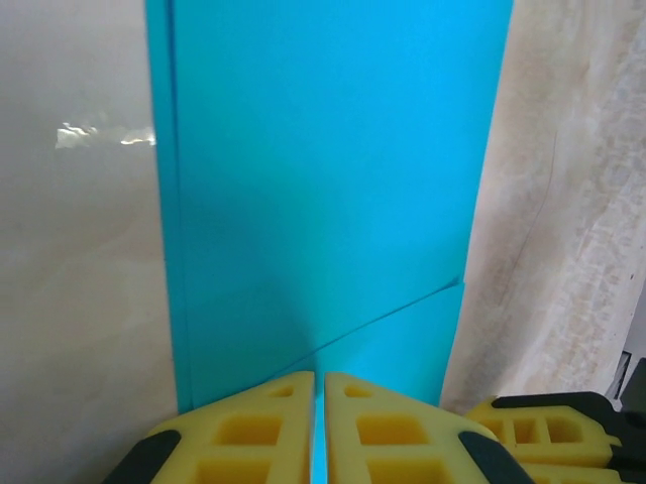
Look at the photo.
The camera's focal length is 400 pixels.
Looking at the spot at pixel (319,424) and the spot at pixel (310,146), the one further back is the spot at pixel (319,424).
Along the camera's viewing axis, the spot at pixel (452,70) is 99 mm out.
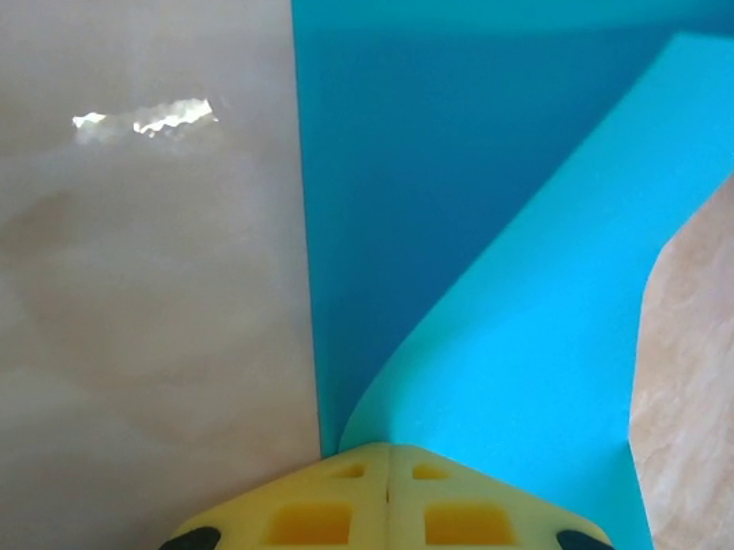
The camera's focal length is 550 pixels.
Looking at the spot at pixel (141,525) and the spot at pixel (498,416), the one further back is the spot at pixel (498,416).
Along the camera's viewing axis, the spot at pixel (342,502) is 70 mm out.
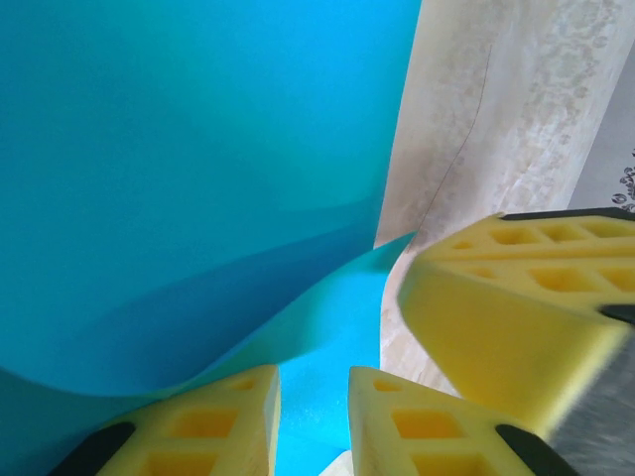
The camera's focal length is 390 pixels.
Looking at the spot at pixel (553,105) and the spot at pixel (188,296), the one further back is the spot at pixel (553,105).
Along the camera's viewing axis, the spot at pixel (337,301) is 102 mm out.
